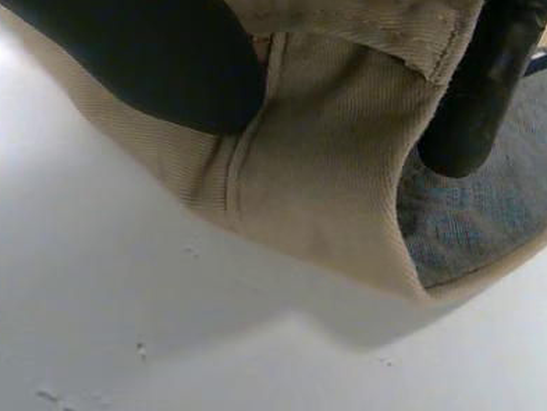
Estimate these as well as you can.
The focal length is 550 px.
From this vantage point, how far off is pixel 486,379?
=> It's roughly 4.9 in from the lens.
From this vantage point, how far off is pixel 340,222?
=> It's roughly 3.6 in from the lens.
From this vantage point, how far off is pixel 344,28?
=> It's roughly 3.5 in from the lens.
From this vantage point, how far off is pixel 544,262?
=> It's roughly 5.8 in from the lens.
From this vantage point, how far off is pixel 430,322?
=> It's roughly 4.9 in from the lens.
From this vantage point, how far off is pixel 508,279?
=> It's roughly 5.5 in from the lens.
